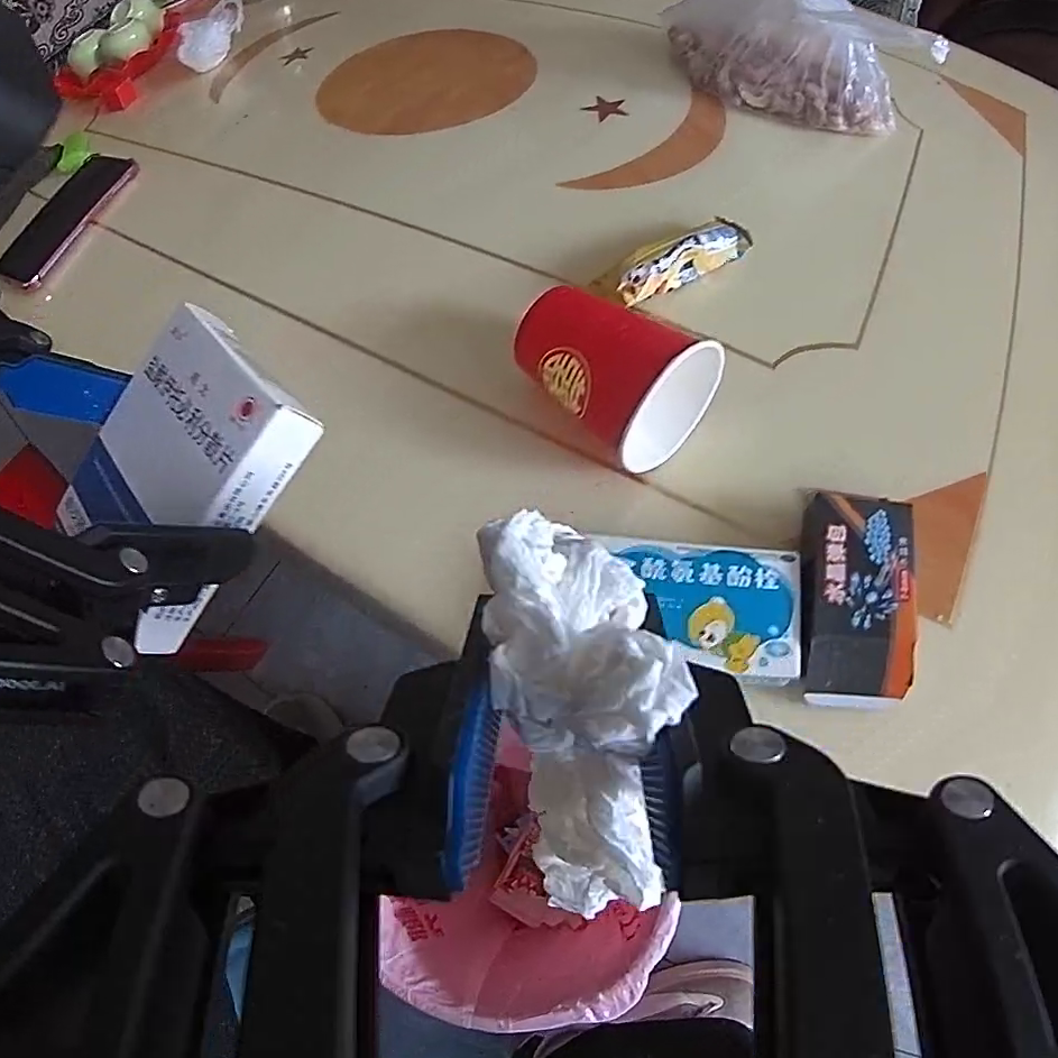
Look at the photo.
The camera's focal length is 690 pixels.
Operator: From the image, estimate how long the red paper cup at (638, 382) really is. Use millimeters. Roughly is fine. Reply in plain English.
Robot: I make the red paper cup at (638, 382) about 102 millimeters.
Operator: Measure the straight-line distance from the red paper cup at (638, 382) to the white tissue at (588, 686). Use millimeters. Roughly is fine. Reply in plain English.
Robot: Looks like 219 millimeters.
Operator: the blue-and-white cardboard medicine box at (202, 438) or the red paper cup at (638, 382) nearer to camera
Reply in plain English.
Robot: The blue-and-white cardboard medicine box, I think.
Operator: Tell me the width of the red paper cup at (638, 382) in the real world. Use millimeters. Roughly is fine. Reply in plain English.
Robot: That'd be about 60 millimeters.
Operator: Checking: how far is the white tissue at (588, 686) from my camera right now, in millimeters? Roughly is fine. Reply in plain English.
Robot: Depth: 92 millimeters.
